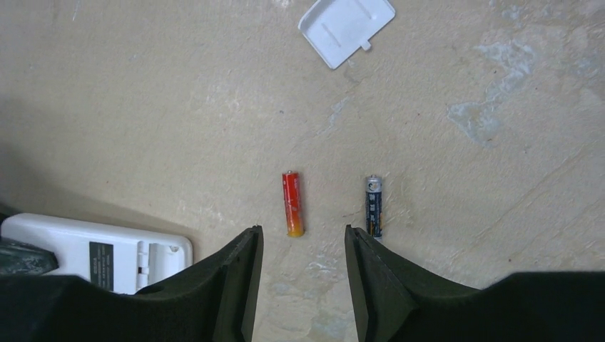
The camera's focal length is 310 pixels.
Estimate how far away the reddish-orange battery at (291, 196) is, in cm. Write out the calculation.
True size: about 4.3 cm
Opposite edges: (289, 171), (296, 237)
Size in the image = sqrt((296 - 289)^2 + (237 - 171)^2) = 66 px
Depth = focal length * true size / size in the image = 310 * 4.3 / 66 = 20.2 cm
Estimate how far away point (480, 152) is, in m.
0.181
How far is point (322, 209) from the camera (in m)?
0.205
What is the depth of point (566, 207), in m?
0.175
